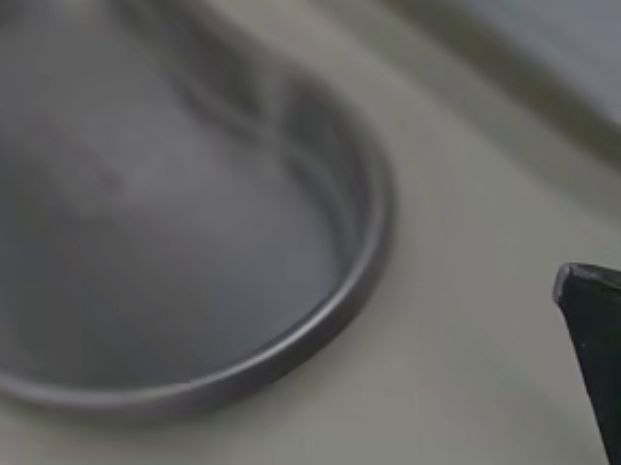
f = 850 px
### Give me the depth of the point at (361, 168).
20.6 cm

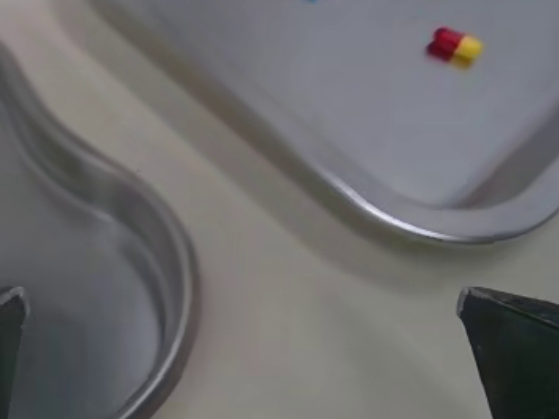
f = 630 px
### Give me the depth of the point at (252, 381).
18.2 cm

